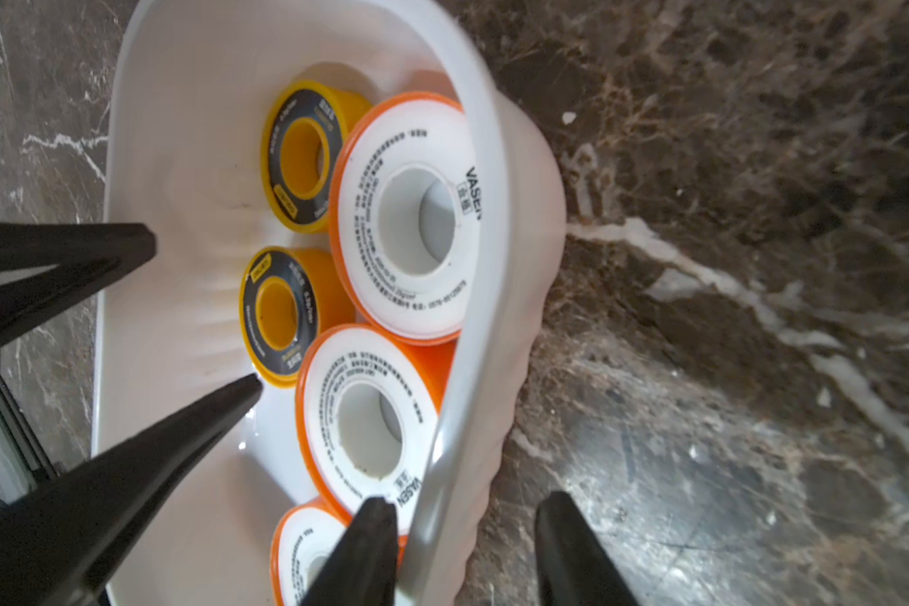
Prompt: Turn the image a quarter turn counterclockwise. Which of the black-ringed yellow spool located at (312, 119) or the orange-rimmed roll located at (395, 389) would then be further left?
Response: the black-ringed yellow spool

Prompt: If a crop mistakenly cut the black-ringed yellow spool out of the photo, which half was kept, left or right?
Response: right

